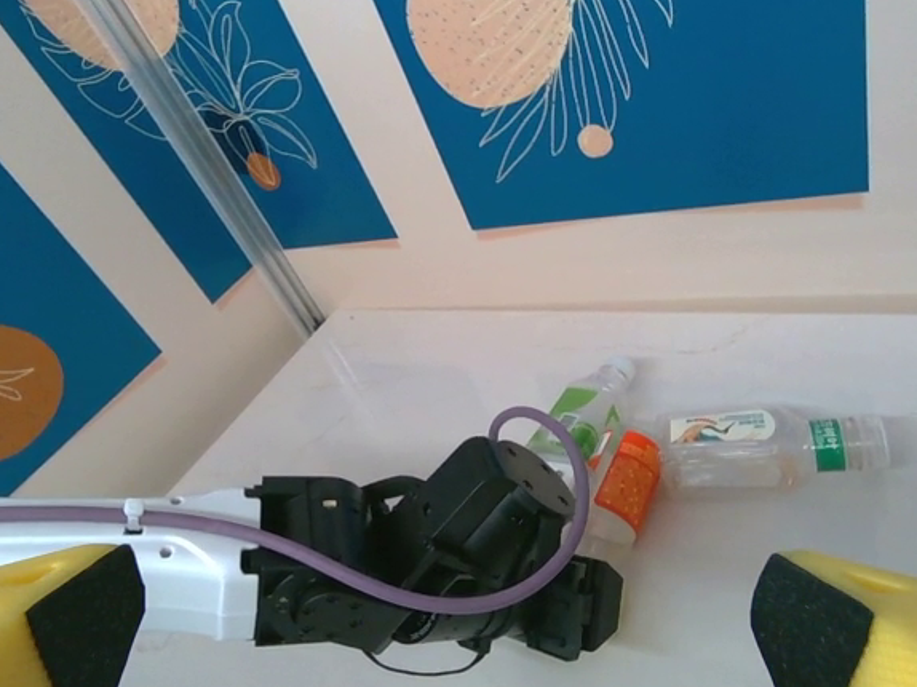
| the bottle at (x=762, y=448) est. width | 0.065 meters |
